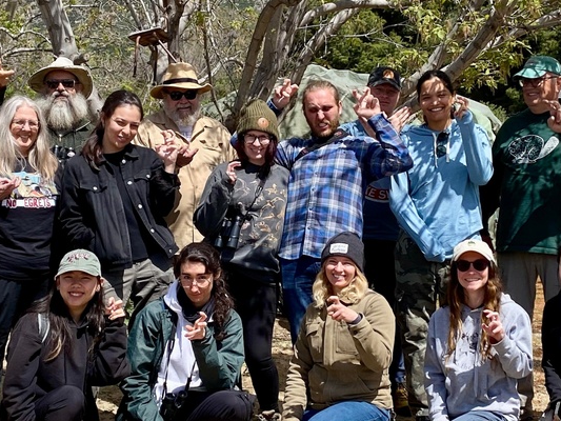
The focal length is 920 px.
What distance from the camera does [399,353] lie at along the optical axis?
5421mm

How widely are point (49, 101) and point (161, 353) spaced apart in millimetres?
1623

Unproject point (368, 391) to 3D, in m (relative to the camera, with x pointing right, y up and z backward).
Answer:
(0.42, -0.87, -4.41)

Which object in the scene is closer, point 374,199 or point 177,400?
point 177,400

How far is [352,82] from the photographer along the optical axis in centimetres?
1079

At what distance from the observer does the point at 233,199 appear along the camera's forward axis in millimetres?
4804

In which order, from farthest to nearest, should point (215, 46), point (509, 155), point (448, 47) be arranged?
1. point (215, 46)
2. point (448, 47)
3. point (509, 155)

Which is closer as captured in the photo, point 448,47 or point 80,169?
point 80,169

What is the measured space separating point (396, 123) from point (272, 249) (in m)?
1.00

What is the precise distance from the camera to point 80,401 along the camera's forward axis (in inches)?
171

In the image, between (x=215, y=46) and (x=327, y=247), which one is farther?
(x=215, y=46)

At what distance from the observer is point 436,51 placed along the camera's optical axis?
6911 mm

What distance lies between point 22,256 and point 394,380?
2.26m

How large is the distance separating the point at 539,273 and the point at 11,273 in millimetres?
2810

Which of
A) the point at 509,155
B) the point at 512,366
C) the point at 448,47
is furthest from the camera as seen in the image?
the point at 448,47

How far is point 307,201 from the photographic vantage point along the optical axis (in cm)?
481

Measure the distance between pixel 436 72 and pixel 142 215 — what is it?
1734 mm

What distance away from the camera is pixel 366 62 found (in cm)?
1827

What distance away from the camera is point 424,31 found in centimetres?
698

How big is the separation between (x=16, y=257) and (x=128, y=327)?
3.97ft

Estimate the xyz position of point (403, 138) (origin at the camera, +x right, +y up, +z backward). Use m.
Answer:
(0.67, 0.39, -4.97)

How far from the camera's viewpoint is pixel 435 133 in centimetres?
497

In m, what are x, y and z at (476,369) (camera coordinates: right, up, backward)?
(0.91, -0.74, -4.29)
